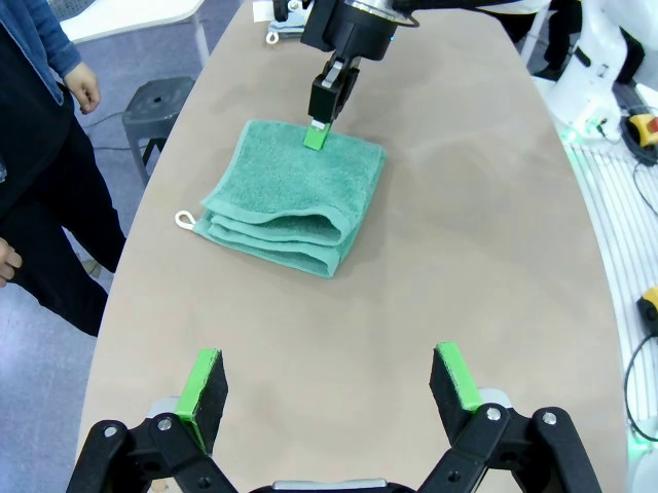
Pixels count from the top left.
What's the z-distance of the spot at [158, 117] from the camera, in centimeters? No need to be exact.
I'd say 119 cm.
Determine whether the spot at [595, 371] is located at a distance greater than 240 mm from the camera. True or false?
true
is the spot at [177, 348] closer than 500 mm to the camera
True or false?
true
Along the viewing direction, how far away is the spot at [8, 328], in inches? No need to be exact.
The depth is 48 in.
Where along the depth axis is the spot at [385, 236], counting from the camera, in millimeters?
I'd say 408 mm.
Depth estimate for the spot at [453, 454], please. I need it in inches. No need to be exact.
I'd estimate 3 in.
